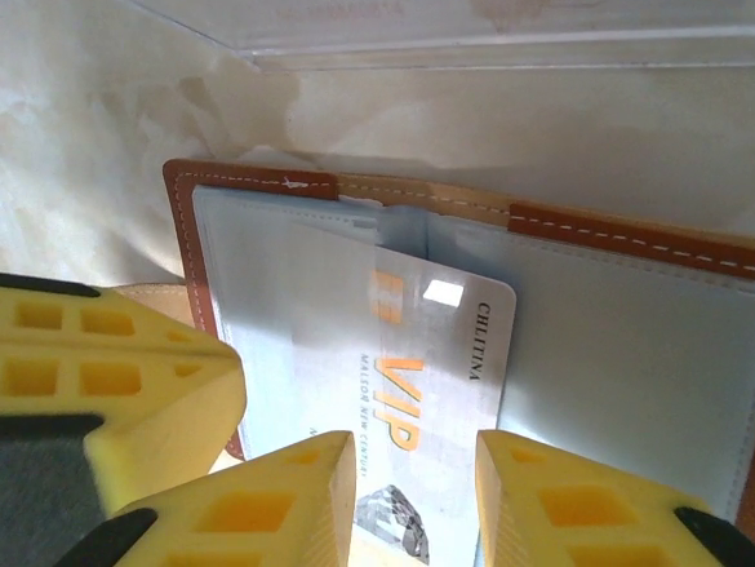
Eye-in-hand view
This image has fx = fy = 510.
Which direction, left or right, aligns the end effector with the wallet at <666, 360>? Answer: right
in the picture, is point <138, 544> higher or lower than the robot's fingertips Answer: lower
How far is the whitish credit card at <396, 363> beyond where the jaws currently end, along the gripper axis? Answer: about 0.9 in
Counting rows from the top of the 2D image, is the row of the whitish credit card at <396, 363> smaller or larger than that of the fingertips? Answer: smaller
